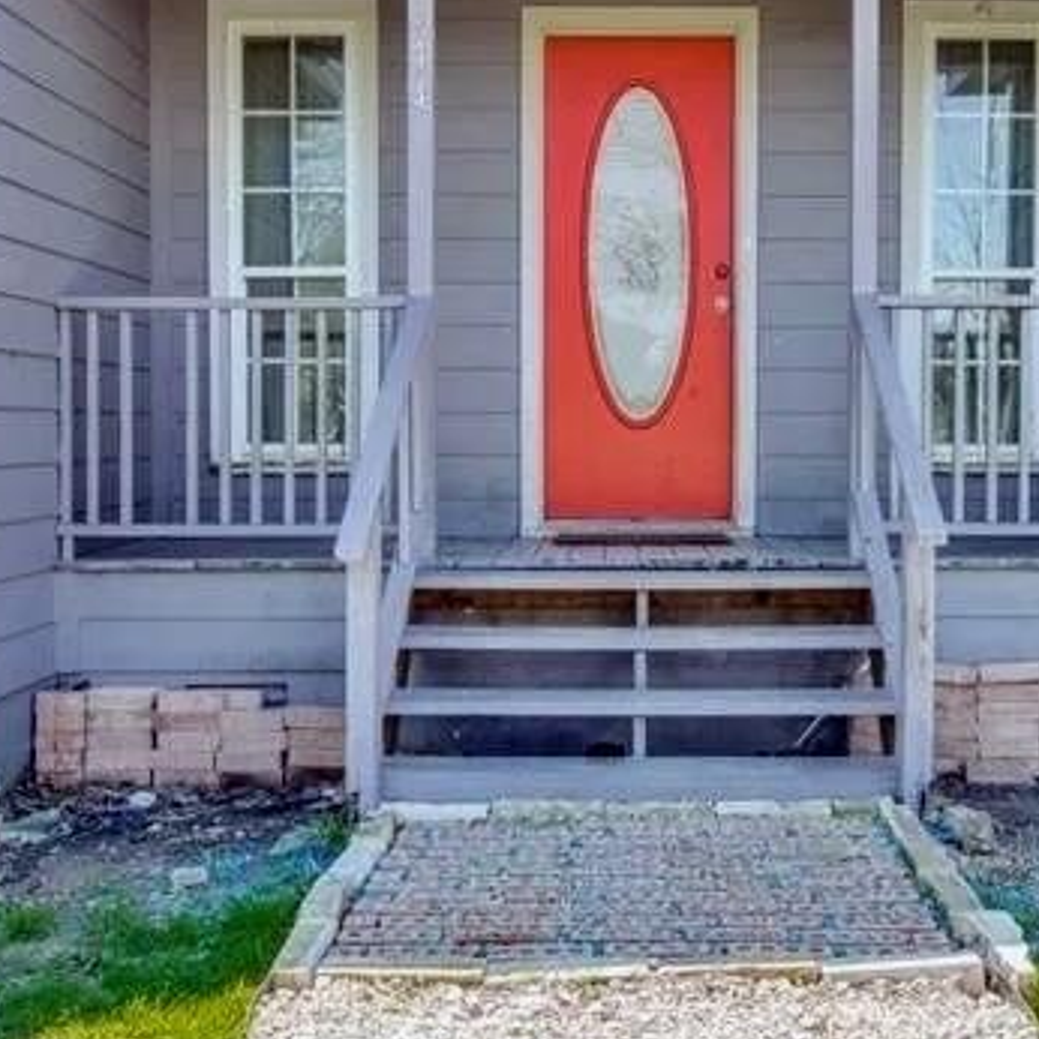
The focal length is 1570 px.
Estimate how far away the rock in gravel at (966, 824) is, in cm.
428.5
